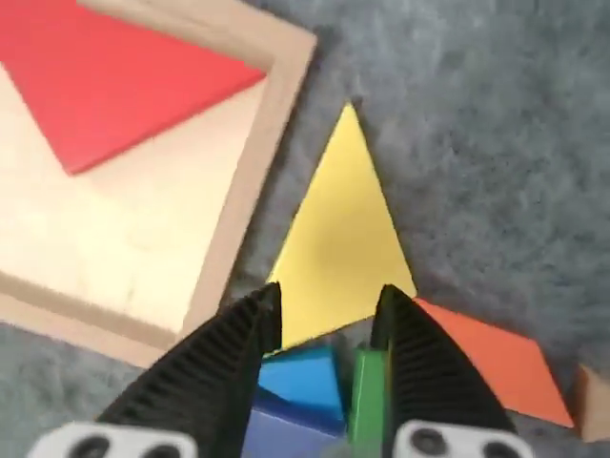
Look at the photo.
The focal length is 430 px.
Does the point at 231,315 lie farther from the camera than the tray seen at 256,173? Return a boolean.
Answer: False
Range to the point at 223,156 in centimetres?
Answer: About 14.5 cm.
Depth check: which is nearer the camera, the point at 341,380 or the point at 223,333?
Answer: The point at 223,333.
